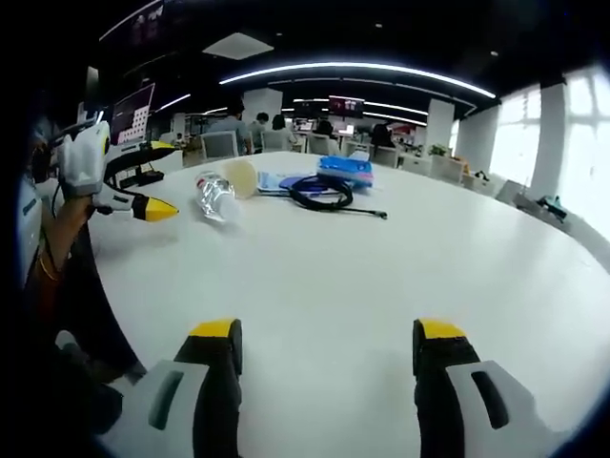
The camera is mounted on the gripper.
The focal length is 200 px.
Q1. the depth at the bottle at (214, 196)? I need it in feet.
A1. 0.8 ft

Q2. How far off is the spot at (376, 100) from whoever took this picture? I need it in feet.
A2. 15.4 ft

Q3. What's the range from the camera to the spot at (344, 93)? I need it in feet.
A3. 15.5 ft

